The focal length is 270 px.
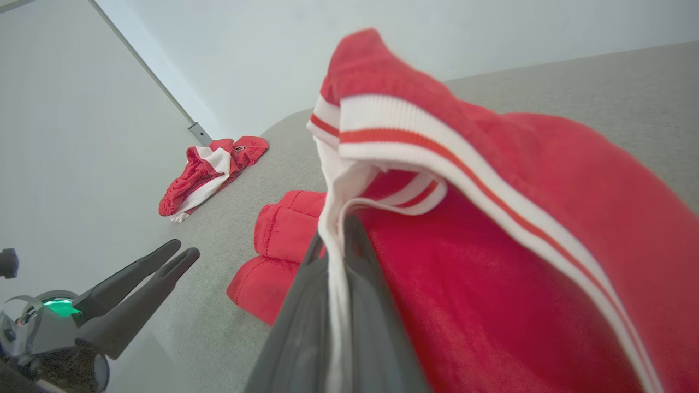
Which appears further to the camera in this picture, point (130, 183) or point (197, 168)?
point (130, 183)

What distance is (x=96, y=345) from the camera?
5.90 inches

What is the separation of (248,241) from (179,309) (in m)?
0.115

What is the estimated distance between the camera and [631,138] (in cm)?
17.1

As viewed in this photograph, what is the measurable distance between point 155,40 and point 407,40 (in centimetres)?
91.3

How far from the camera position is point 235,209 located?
1.212 ft

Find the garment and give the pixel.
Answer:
[491,262]

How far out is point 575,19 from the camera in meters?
0.371

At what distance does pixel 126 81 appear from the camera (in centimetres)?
84.7

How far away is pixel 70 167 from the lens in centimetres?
75.9

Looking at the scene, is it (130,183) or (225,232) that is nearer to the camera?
(225,232)

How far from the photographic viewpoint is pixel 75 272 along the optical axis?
2.562 feet

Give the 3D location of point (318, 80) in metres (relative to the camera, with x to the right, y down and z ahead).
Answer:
(-0.083, -0.347, 0.679)

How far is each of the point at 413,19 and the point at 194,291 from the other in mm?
564

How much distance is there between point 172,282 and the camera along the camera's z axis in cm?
18.9

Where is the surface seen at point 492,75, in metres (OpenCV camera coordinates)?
(0.176, -0.176, 0.329)

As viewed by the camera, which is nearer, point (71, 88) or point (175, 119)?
point (71, 88)

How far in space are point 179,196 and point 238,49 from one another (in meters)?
0.543
